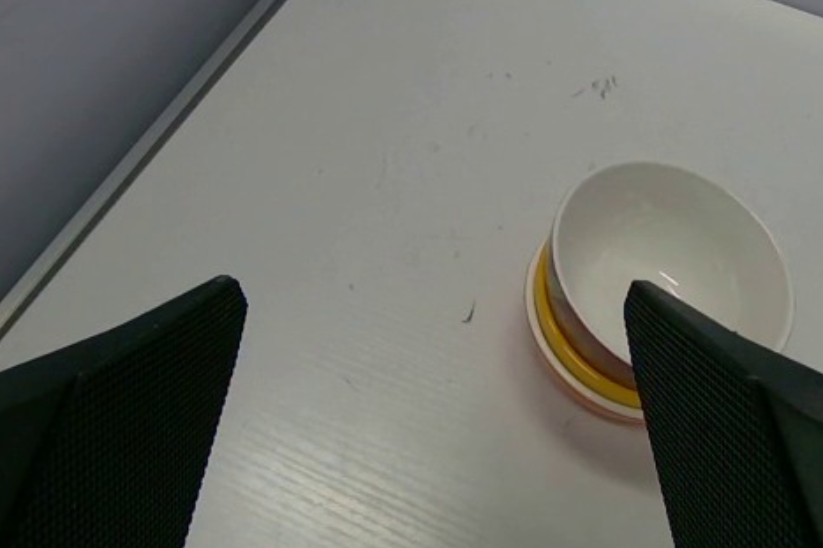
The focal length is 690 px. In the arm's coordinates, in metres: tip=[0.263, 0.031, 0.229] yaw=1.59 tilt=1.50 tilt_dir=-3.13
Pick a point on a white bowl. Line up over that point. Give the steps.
White bowl: pixel (651, 222)
Spot straight below the gripper: (387, 514)
Offset right in the picture ~ 0.121 m
Offset up in the picture ~ 0.128 m
Picture right, in the arm's axes = (cos(yaw), sin(yaw)) = (cos(1.59), sin(1.59)) = (-0.019, 1.000)
Picture up, in the arm's axes = (-sin(yaw), cos(yaw)) = (-1.000, -0.019)
Move = offset right * picture right + offset up * picture up = 0.121 * (-0.019, 1.000) + 0.128 * (-1.000, -0.019) = (-0.130, 0.119) m
Goal = tip + move = (0.263, 0.031) + (-0.130, 0.119) = (0.133, 0.150) m
Distance to move = sqrt((-0.130)**2 + 0.119**2) = 0.176 m
Lined up before the move (within 0.02 m)? 0.176 >= 0.02, so no
